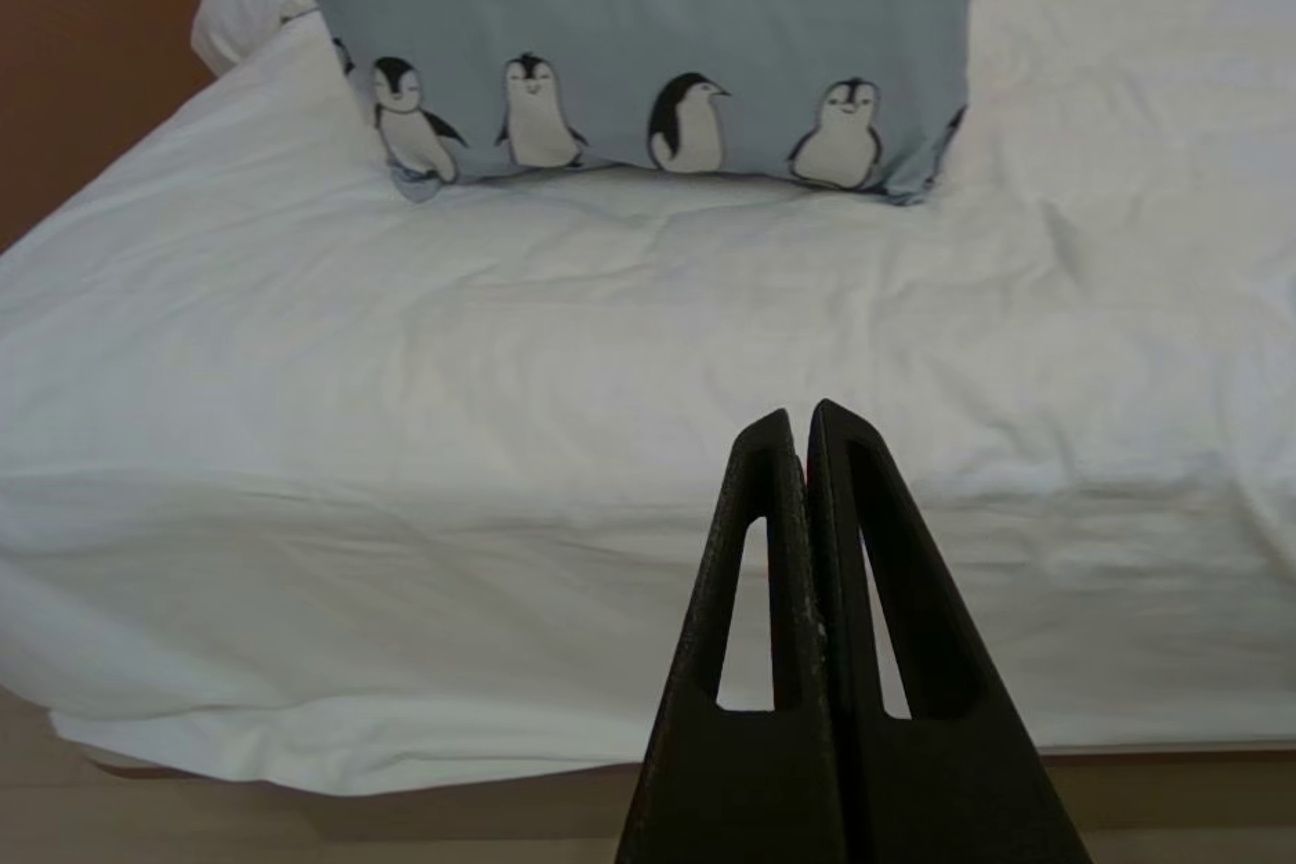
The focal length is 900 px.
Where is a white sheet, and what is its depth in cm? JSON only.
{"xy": [282, 456], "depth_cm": 55.0}
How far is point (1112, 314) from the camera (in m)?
0.596
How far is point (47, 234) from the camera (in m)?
0.717
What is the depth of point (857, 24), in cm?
60.4
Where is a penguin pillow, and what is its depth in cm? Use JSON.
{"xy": [779, 73], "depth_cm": 63.2}
